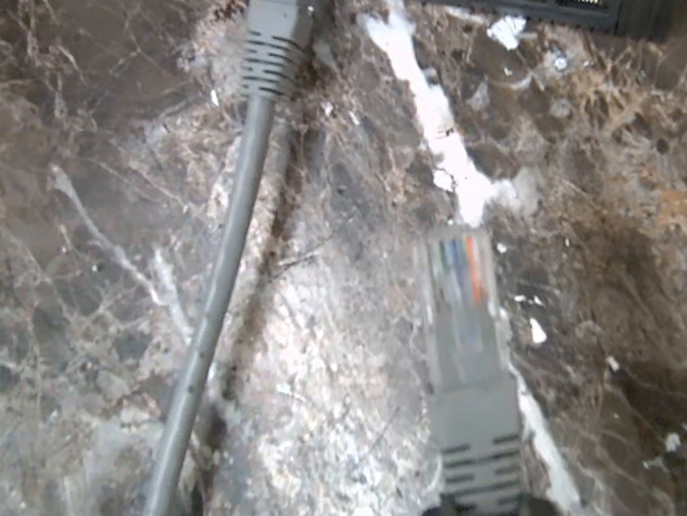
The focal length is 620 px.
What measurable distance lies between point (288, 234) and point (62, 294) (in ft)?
0.211

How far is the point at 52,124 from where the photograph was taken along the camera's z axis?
0.634 feet

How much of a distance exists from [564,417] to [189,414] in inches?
3.66

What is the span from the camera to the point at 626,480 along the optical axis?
0.457ft

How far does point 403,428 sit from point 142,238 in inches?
3.30

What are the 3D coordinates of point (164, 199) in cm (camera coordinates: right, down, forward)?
(-4.5, -1.6, 18.1)

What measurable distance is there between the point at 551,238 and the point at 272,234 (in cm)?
7.2

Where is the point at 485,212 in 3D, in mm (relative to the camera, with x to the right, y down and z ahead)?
(36, -11, 151)

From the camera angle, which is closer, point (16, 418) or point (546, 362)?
point (546, 362)

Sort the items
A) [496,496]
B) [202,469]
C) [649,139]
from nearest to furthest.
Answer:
[496,496] → [649,139] → [202,469]

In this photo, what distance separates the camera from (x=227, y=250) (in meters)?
0.169

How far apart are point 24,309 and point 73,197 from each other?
0.031 metres

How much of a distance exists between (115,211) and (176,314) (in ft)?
0.104

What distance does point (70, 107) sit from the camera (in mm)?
192

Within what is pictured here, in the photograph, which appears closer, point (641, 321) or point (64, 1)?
point (641, 321)

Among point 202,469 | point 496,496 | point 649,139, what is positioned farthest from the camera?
point 202,469

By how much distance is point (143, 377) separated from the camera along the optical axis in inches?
7.15

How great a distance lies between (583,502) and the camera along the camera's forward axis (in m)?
0.143

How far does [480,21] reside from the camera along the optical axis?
153 millimetres

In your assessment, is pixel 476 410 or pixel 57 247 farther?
pixel 57 247

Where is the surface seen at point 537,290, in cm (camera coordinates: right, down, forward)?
(4.7, 0.8, 14.7)

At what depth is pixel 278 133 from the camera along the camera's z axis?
6.71 inches

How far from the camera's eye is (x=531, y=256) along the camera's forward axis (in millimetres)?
147
